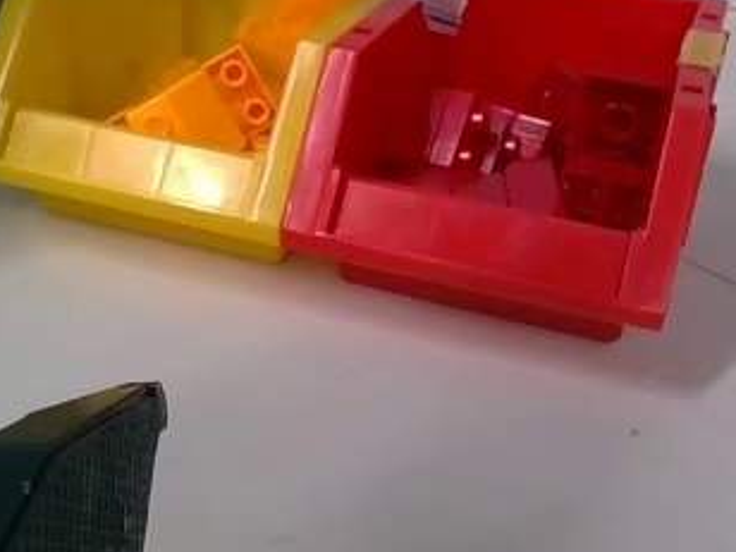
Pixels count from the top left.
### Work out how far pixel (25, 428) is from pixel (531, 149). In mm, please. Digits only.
297

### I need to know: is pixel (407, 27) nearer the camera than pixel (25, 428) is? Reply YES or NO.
NO

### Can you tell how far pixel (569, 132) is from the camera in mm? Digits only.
352

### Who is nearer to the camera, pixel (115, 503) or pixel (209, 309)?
pixel (115, 503)

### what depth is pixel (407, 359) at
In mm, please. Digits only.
288

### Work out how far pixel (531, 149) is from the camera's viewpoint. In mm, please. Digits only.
358

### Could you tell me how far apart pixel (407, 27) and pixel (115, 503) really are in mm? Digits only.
290

